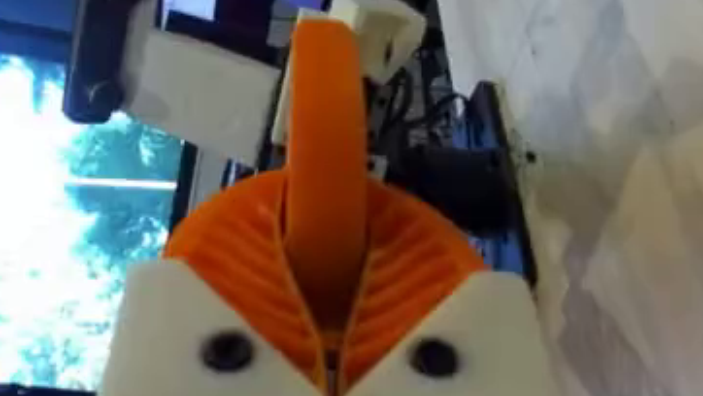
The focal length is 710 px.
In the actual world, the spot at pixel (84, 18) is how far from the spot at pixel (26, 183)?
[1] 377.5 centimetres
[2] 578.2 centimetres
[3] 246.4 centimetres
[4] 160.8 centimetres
[3] 246.4 centimetres
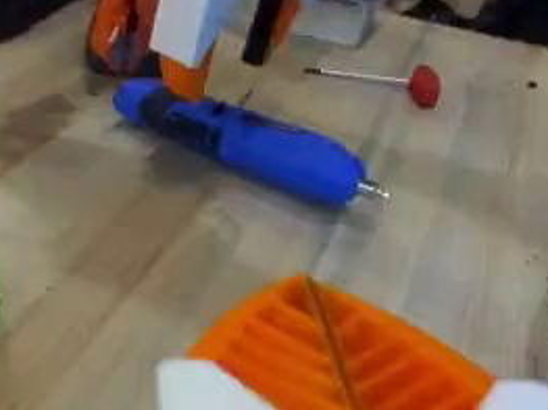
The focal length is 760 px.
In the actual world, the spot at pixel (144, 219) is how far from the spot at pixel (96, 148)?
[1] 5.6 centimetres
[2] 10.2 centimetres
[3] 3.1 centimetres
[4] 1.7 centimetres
[2] 10.2 centimetres
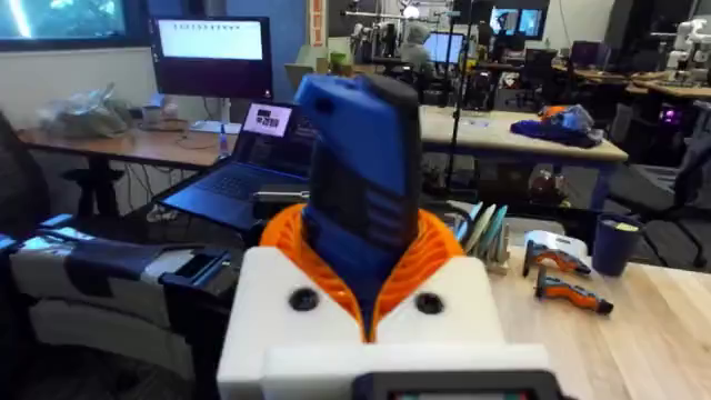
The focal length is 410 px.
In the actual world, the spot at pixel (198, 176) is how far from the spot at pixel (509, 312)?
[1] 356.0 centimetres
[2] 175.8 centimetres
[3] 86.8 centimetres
[3] 86.8 centimetres
